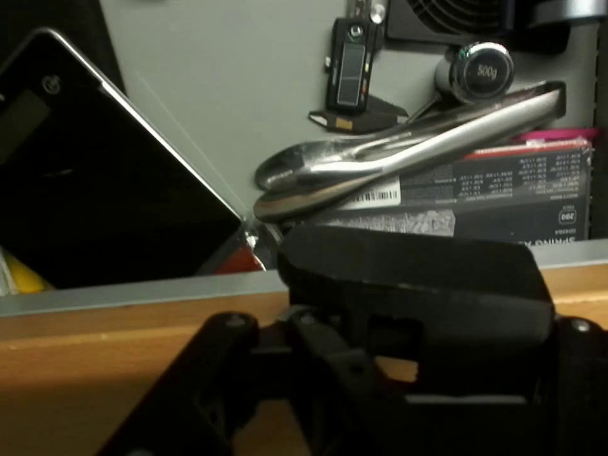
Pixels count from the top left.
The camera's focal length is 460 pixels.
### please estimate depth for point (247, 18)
34.1 cm

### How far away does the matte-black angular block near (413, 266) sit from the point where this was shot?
13.4 cm

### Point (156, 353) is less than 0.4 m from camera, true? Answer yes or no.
yes

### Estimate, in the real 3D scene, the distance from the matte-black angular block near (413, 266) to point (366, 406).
5.8 cm

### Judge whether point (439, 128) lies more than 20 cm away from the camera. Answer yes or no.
yes

